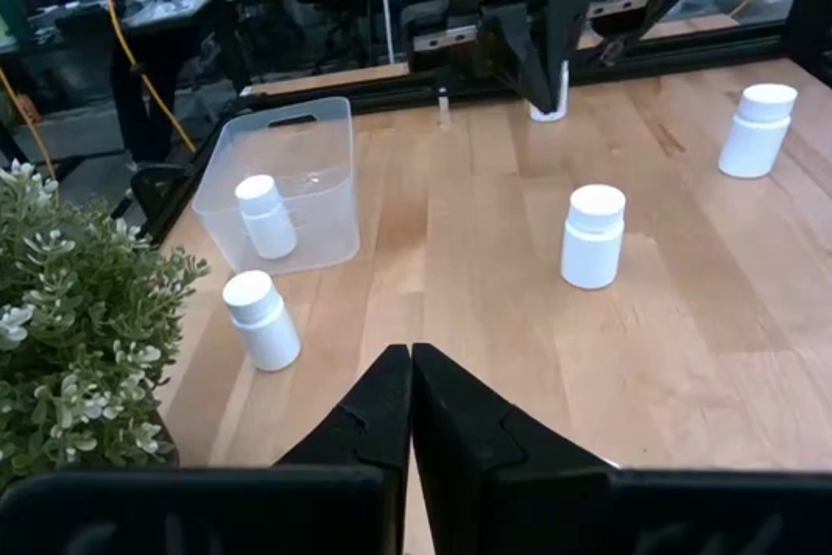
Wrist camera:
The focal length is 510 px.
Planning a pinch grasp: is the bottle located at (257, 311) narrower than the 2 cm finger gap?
no
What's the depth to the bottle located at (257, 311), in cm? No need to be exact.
roughly 35 cm
